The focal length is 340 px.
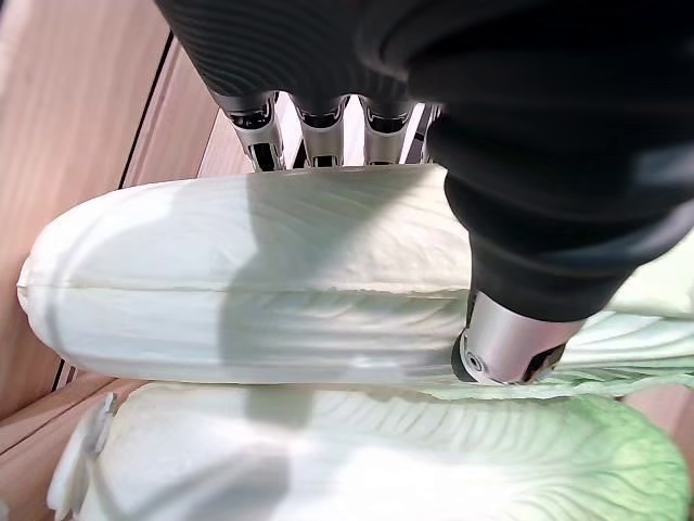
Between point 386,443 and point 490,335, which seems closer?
point 490,335

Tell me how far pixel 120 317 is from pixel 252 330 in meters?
0.051

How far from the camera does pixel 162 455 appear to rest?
16.6 centimetres

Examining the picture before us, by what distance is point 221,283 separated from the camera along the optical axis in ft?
0.401

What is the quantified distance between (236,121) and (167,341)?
0.277ft

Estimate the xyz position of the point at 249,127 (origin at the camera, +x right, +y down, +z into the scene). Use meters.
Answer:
(-0.039, -0.057, 0.126)

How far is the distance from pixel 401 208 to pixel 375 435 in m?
0.132

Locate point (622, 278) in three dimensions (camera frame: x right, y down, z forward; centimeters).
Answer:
(5.1, -0.1, 6.5)

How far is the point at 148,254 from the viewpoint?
0.126 metres

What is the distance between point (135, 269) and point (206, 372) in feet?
0.155

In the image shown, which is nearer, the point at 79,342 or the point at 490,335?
the point at 490,335

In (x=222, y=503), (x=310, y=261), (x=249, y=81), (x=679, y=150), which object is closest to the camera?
(x=679, y=150)

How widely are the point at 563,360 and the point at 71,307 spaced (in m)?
0.183

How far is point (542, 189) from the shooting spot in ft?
0.171

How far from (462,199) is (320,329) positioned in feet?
0.230

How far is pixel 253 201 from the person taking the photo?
0.128 metres

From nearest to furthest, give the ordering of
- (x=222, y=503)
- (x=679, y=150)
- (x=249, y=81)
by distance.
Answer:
(x=679, y=150), (x=249, y=81), (x=222, y=503)

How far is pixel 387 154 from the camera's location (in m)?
0.150

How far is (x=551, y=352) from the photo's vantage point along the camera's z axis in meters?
0.087

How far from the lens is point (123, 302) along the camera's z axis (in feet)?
0.418

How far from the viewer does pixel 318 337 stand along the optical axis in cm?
12.0

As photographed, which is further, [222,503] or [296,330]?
[222,503]

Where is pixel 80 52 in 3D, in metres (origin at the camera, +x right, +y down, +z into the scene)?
(-0.115, -0.096, 0.141)
